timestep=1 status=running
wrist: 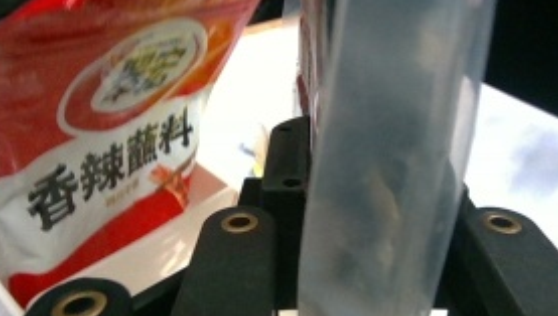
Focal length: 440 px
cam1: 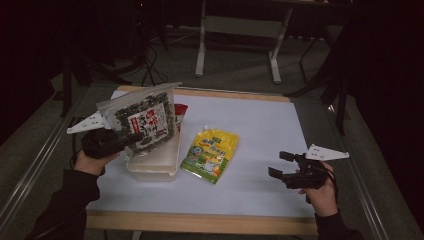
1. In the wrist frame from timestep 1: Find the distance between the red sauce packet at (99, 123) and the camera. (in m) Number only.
0.205
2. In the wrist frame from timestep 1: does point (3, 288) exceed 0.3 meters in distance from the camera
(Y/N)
N
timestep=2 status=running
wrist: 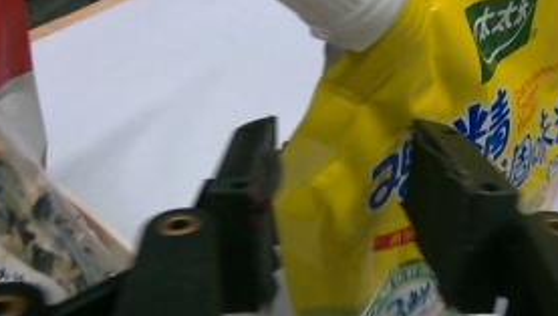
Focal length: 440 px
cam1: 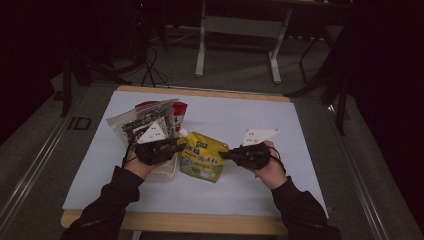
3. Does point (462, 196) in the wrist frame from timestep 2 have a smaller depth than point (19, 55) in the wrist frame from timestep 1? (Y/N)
Y
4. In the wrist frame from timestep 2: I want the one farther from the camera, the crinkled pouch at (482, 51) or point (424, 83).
crinkled pouch at (482, 51)
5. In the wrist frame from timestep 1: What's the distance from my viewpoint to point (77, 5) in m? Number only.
0.149
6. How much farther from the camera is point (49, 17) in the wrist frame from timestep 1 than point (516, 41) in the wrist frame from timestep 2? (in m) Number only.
0.029
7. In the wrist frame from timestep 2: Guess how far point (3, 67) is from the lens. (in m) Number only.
0.161
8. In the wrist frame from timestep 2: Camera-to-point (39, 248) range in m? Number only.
0.121
